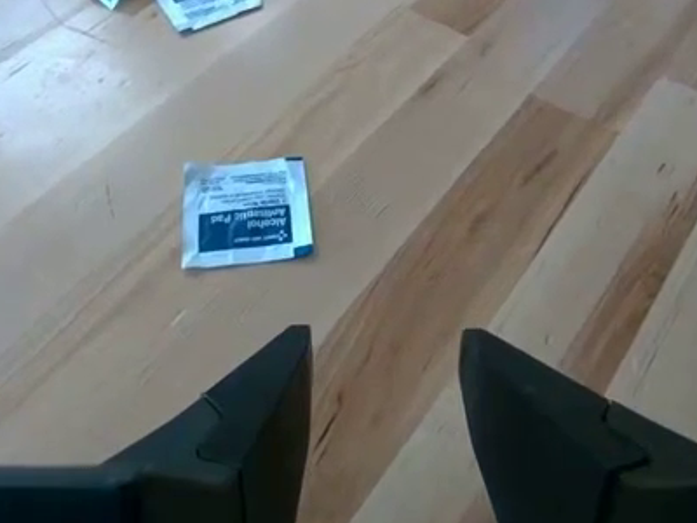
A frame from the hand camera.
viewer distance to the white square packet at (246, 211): 23.1 centimeters
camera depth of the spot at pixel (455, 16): 29.7 centimeters
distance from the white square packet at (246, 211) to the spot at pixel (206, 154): 3.8 centimeters
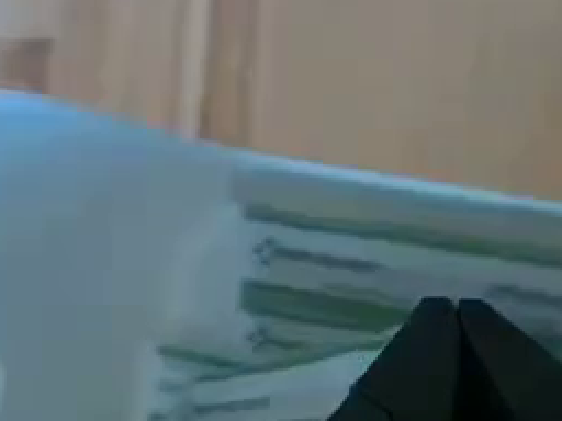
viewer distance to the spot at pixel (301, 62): 17.3 centimeters
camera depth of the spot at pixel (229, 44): 18.0 centimeters
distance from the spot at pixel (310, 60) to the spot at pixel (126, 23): 5.2 centimeters
